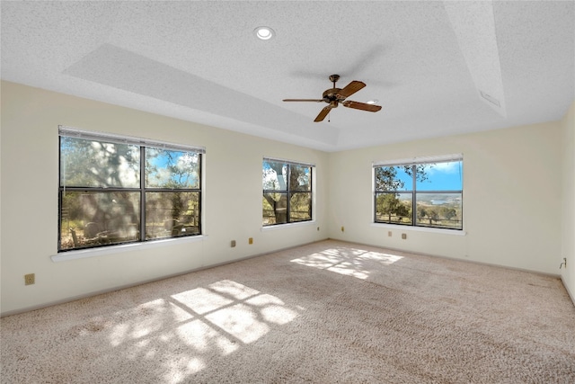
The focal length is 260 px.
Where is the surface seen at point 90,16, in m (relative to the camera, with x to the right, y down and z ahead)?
(-1.41, -1.26, 1.83)

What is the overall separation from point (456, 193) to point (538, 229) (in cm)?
121

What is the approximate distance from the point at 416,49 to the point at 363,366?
2.72m

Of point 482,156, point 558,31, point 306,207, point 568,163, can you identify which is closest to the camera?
point 558,31

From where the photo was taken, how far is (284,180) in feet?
18.3

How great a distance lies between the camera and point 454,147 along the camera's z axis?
4648 millimetres

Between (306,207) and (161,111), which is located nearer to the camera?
(161,111)

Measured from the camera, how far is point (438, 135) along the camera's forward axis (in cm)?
470

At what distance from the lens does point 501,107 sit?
330 cm

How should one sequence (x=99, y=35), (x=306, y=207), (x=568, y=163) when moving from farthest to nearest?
(x=306, y=207), (x=568, y=163), (x=99, y=35)

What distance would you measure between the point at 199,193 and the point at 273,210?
5.71 ft

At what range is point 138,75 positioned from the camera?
274cm

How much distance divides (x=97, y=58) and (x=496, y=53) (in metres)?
3.50

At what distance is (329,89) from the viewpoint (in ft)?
10.1

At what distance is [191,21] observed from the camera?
202 centimetres

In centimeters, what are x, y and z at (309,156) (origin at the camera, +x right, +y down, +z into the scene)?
(52, -84, 600)

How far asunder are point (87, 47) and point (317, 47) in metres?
1.95

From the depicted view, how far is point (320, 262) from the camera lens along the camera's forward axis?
4.50 m

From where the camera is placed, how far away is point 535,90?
265 cm

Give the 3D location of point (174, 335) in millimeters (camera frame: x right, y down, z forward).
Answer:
(-966, 1231, 2189)

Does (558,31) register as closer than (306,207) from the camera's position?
Yes

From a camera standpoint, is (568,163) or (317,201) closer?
(568,163)

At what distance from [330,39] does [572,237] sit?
11.7 feet
